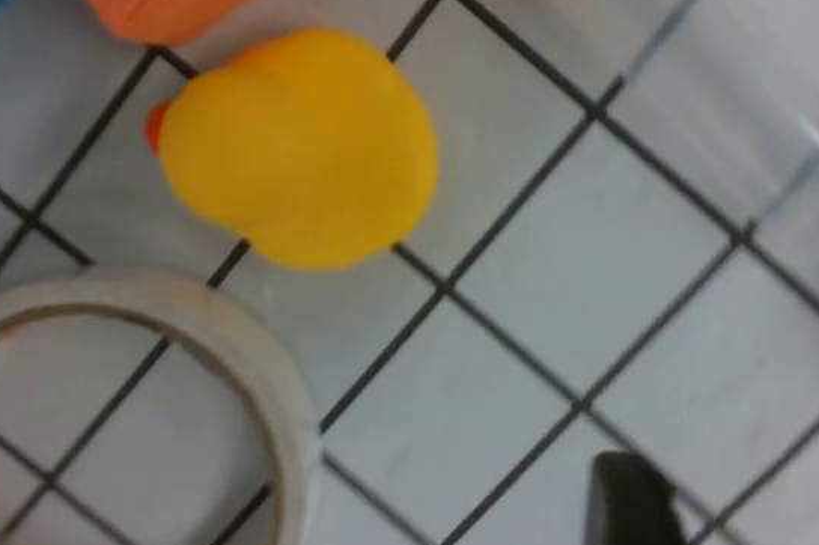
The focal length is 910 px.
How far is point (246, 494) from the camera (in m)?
0.208
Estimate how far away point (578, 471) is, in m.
0.200
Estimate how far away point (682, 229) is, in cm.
18.8
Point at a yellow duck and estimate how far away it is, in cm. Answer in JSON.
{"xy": [297, 146], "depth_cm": 15.8}
